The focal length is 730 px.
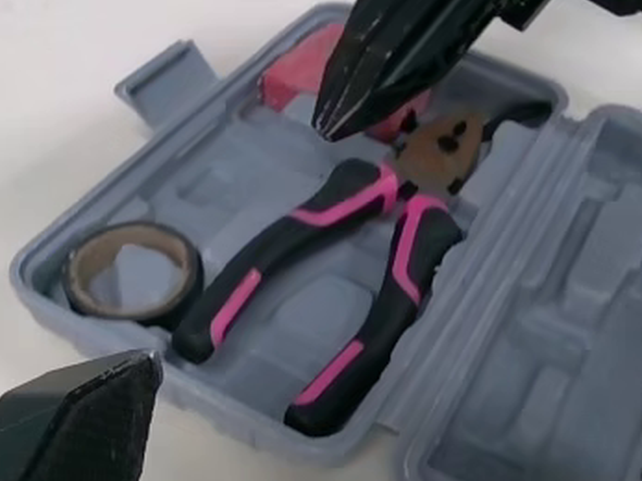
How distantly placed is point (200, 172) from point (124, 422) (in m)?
0.195

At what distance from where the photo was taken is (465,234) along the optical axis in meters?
0.255

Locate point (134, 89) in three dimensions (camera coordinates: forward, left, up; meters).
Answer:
(0.275, 0.069, 0.055)

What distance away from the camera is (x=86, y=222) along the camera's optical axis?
0.247m

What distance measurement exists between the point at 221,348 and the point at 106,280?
47mm

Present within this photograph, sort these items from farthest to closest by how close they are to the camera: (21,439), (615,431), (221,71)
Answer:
(221,71), (615,431), (21,439)

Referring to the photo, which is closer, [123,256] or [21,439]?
[21,439]

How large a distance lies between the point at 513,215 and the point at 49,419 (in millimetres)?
206

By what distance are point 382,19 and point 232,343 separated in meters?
0.110

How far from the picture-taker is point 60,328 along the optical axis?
21.9 cm

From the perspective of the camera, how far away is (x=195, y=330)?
0.216m

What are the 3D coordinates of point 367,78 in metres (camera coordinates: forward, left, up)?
(0.225, -0.014, 0.049)

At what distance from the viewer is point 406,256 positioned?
0.777 feet

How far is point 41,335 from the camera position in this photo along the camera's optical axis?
0.229 metres

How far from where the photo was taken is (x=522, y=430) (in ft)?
0.667

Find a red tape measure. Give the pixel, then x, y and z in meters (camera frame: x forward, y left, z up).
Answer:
(304,60), at (0.309, 0.007, 0.074)

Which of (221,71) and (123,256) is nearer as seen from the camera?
(123,256)

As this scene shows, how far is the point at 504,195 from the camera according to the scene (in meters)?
0.260
